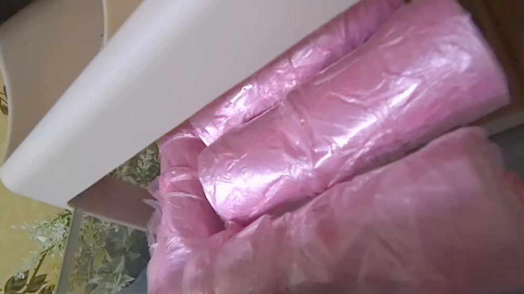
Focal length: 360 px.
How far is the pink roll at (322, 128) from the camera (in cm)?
10.0
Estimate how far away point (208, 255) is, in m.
0.12
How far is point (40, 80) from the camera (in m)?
0.17
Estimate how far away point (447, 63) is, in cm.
8.7
